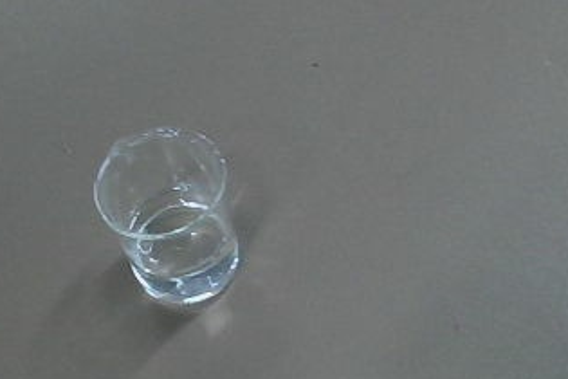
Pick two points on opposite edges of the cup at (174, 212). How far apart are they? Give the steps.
Physical size ≈ 7.3 cm
Endpoints: (135, 133), (216, 295)
Size in pixels = √((216 - 135)² + (295 - 133)²) = 181 px
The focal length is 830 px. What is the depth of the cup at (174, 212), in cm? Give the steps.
Depth = focal length · physical size / size in pixels = 830 · 7.3 / 181 = 33.5 cm
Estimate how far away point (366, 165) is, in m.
0.369
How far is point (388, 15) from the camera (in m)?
0.406
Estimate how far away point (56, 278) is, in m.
0.364
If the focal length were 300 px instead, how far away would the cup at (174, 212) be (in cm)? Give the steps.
Depth = focal length · physical size / size in pixels = 300 · 7.3 / 181 = 12.1 cm
